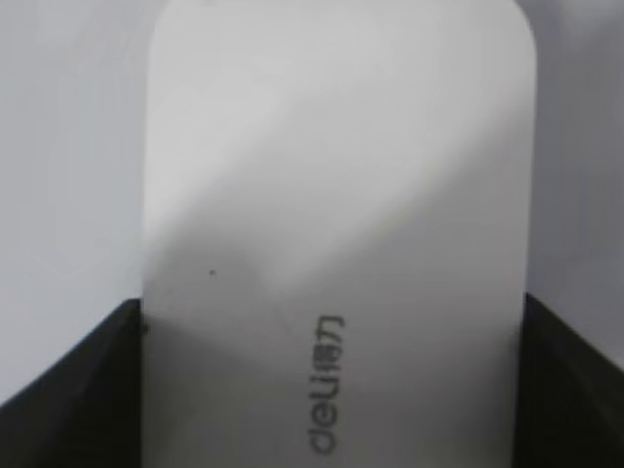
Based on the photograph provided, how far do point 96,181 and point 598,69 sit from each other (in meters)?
0.114

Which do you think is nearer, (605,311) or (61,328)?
(605,311)

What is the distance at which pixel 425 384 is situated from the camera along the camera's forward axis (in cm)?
10.3

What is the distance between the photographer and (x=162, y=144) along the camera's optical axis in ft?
0.339

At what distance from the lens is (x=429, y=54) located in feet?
0.327

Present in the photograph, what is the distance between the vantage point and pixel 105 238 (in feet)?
0.529

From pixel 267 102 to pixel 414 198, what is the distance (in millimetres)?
27

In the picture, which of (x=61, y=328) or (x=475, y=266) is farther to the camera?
(x=61, y=328)

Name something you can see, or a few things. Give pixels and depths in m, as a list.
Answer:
- eraser (337, 212): 0.101 m

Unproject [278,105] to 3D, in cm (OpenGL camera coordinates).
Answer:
(-0.5, 2.0, -10.0)

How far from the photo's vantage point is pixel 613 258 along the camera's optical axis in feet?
0.459

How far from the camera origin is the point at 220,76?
101 millimetres

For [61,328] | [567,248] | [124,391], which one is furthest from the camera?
[61,328]

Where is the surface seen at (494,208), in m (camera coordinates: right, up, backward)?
(0.028, 0.004, -0.101)

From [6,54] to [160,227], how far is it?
0.275 ft

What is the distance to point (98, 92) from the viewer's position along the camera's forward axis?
0.511 feet

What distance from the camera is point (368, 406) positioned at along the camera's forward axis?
0.337ft
